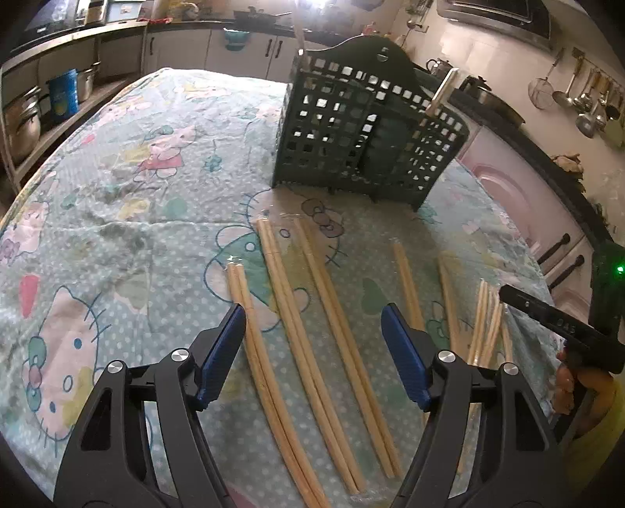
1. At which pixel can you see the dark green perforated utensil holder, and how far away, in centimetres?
column 351, row 129, 18.2 cm
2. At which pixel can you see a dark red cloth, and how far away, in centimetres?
not in the image
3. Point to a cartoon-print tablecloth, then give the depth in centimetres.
column 137, row 195, 15.7 cm
